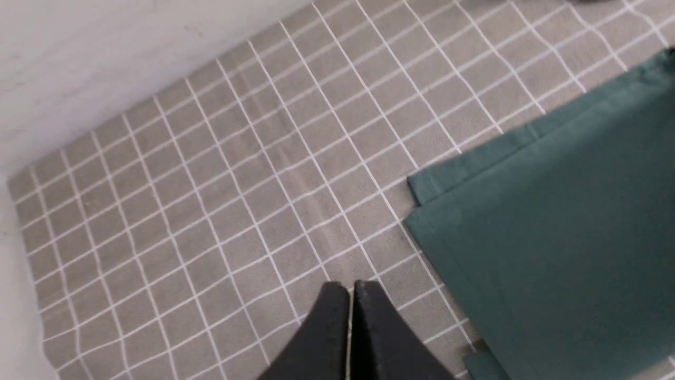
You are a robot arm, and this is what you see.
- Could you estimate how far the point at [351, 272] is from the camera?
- 498 mm
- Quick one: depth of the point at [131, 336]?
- 529 mm
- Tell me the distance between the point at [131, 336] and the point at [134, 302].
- 37 mm
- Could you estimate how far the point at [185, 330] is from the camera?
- 518 mm
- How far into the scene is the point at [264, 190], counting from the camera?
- 551 mm
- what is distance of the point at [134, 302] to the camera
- 542 mm
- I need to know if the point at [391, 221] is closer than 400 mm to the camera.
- Nope
